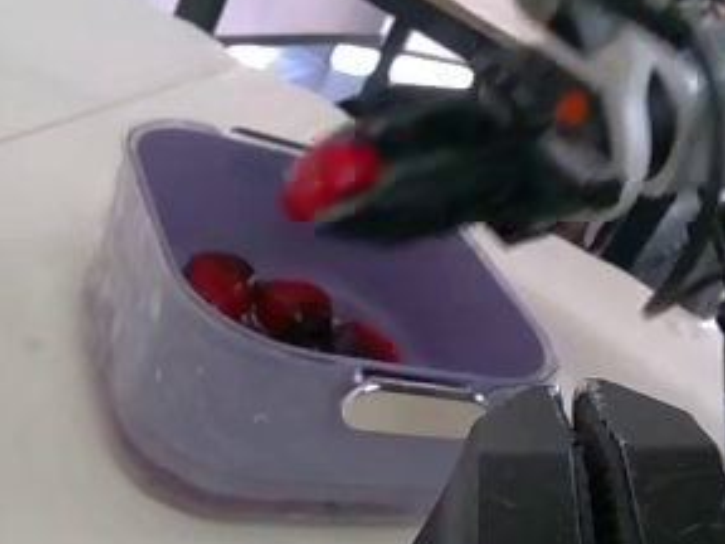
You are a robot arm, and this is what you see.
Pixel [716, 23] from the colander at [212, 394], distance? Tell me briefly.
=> That's roughly 21.8 cm.
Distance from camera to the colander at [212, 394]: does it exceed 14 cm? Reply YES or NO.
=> YES.
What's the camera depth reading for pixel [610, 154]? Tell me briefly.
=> 33.3 cm, roughly.
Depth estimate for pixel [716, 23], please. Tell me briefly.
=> I'd say 34.8 cm.
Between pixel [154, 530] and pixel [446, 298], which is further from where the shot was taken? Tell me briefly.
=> Probably pixel [446, 298].
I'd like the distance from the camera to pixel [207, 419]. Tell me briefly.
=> Somewhere near 29.2 cm.
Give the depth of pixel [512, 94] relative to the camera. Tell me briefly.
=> Its depth is about 33.6 cm.
